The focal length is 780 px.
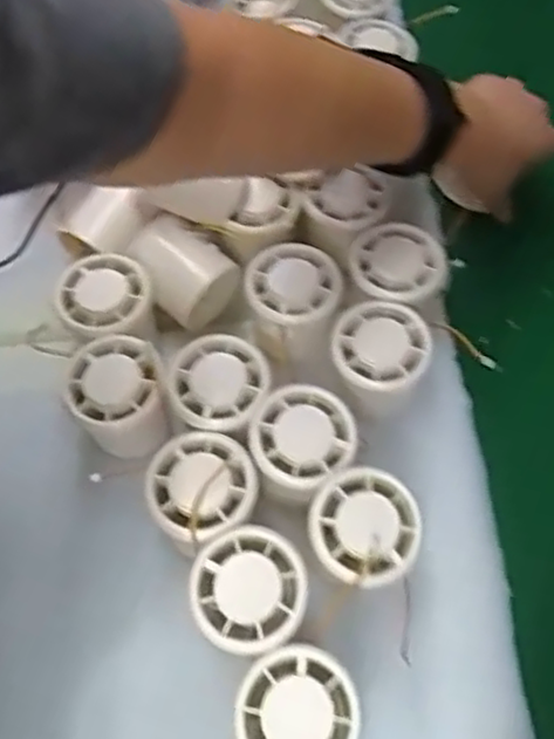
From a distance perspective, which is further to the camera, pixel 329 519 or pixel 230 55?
pixel 329 519

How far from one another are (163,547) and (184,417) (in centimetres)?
7.4

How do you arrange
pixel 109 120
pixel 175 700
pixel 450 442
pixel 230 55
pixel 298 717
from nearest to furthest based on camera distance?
pixel 109 120 < pixel 230 55 < pixel 298 717 < pixel 175 700 < pixel 450 442

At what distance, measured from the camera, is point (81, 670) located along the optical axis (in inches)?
16.67

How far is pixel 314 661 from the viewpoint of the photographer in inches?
14.53

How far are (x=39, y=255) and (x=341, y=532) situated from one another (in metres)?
0.34

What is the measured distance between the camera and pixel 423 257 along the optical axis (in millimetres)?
465

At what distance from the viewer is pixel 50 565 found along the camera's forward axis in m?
0.44

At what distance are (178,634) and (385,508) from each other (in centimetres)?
13.1

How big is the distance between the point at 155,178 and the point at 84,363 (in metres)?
0.15

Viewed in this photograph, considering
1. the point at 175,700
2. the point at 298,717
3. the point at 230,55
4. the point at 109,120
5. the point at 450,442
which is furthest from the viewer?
the point at 450,442

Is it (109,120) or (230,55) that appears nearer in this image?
(109,120)

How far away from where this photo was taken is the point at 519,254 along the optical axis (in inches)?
21.57

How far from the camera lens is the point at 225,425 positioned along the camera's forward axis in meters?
0.42

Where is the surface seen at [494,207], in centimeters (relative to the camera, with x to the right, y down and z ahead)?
(15.6, -11.5, 54.5)

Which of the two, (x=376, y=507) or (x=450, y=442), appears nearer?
(x=376, y=507)

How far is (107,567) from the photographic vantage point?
437mm

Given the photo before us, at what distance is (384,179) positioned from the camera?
495 millimetres

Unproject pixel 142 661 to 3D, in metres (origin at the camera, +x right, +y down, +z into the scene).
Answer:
(-0.070, 0.151, 0.425)

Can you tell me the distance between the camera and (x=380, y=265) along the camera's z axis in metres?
0.46

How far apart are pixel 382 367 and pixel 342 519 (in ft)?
0.29

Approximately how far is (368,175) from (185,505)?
0.774 ft

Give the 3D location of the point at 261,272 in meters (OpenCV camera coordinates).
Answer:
(-0.009, -0.059, 0.464)
